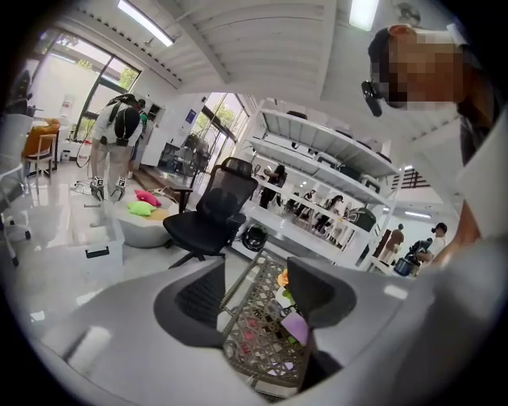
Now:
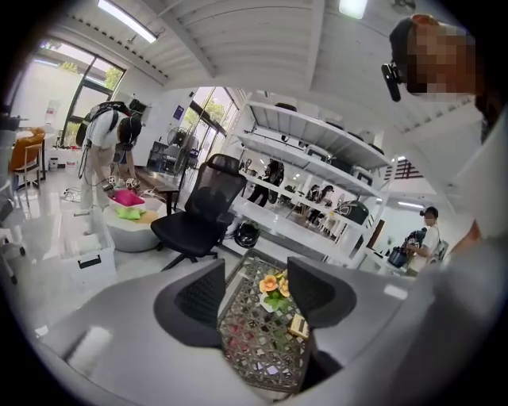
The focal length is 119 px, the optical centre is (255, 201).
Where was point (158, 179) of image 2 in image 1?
[168, 179]
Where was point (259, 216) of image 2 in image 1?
[267, 220]
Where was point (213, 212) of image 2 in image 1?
[224, 214]
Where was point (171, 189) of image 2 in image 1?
[184, 188]
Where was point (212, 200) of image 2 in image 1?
[223, 201]
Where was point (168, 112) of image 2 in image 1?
[181, 116]
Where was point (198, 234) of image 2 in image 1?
[209, 233]
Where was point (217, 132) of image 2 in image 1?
[227, 137]
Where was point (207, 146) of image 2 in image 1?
[217, 150]
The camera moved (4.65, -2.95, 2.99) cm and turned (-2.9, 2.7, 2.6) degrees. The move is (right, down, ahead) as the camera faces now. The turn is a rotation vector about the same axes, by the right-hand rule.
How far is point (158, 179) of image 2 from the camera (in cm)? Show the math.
Same point in image 1: (168, 179)
Lens distortion: too large to triangulate
Depth ≈ 228.3 cm
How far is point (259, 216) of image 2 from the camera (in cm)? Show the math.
Same point in image 1: (267, 220)
Lens distortion: small
With the camera's turn undone = (267, 220) rotated by (2.9, -2.7, -2.6) degrees = (262, 213)
Disparity in x = 262 - 259 = 3 px, too small to triangulate
Depth ≈ 138.4 cm
